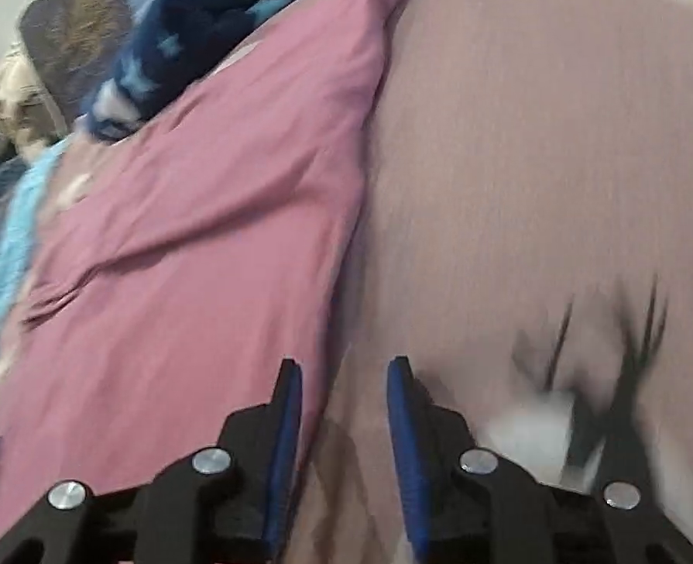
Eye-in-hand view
> Judging by depth only, is pixel x=271, y=336 nearer to the viewer than the bedspread at pixel x=651, y=163? (Y/N)
N
> Judging by depth only, is pixel x=361, y=149 nearer to the viewer than pixel x=643, y=322? (Y/N)
N
> Judging by depth only, is pixel x=399, y=221 nearer to the viewer than pixel x=244, y=278? (Y/N)
Y
